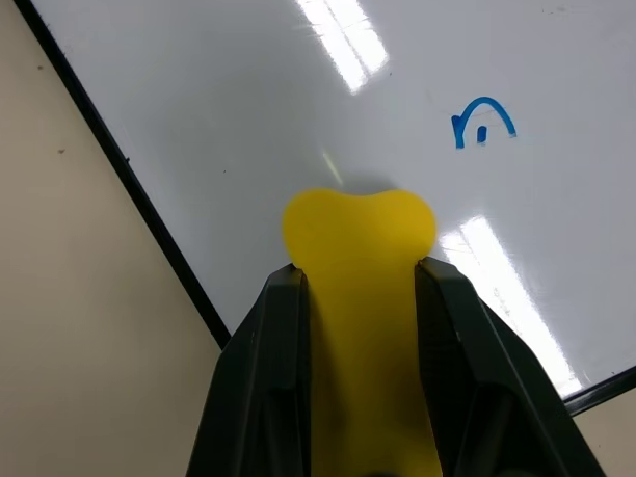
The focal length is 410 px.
How far off is point x=76, y=105 from whoever took this picture (cm)?
10.9 centimeters
How far off is point x=361, y=298 from whoever took this picture (cm)?
8.9 centimeters
How far off is point x=189, y=471 from whoever took this picture (cm)?
5.4 centimeters
How far off is point x=120, y=80 from whoever took this picture (cm)?
10.9 centimeters
How far off is point x=594, y=181 from whoever took this picture (cm)?
10.6 centimeters
How far off is point x=59, y=187 from whoever took this picture (cm)?
11.1 centimeters
Find the distance between point x=626, y=275 and the camera. [cm]
10.7 centimeters
Please determine how far apart point x=189, y=471 and point x=76, y=105 are. [cm]
9.8 centimeters
